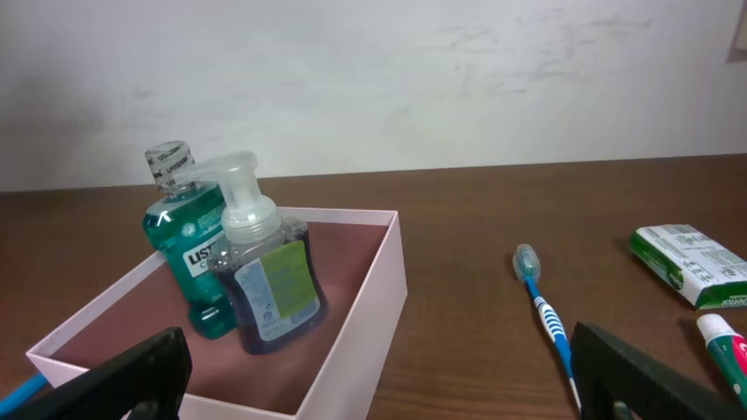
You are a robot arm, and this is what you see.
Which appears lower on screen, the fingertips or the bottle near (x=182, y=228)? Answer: the fingertips
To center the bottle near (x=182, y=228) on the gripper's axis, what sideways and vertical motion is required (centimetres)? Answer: left: 14.8 centimetres / down: 6.5 centimetres
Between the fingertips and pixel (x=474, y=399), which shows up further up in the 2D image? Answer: the fingertips
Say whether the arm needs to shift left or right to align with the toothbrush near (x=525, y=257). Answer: right
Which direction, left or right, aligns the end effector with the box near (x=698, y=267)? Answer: right
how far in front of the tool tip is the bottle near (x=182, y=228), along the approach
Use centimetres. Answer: approx. 18.9 centimetres
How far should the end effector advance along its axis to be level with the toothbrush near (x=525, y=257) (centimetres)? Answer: approx. 23.6 centimetres
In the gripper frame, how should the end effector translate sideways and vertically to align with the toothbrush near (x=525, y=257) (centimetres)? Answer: right: 14.6 centimetres / down: 12.0 centimetres
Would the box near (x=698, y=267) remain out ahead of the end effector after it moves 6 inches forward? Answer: yes
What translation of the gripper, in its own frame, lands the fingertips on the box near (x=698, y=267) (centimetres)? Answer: right: 26.6 centimetres / down: 9.9 centimetres / forward: 18.8 centimetres
